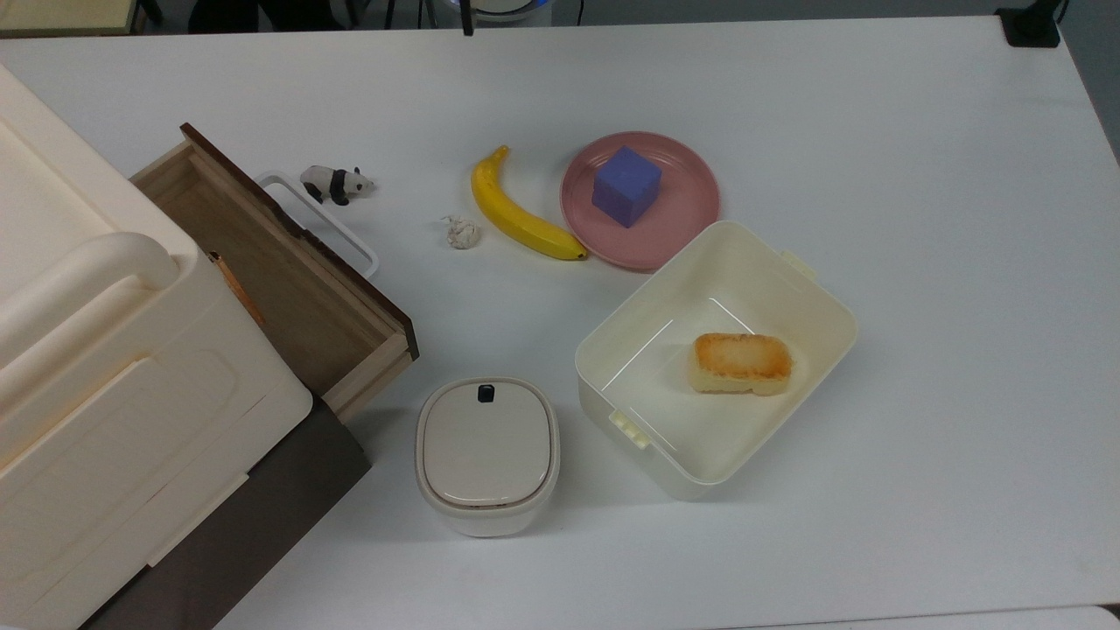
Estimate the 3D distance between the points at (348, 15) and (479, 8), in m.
0.104
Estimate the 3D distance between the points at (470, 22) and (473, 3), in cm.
2.0
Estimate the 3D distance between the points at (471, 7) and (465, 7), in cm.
0.6
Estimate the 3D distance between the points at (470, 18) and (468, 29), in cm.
0.8
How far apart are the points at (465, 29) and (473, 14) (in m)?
0.014
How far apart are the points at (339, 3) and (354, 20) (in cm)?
1.6
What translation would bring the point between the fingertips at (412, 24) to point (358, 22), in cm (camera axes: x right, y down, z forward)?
-4.4, -0.1, -0.1
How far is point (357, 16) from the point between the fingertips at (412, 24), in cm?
4.4
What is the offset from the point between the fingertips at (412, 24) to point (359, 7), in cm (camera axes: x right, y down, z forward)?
-4.3, -1.3, -0.2
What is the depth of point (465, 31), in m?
0.616
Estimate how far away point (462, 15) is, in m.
0.603
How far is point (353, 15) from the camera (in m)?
0.619
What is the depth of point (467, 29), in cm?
61.4
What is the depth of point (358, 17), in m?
0.628
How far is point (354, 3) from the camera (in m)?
0.616
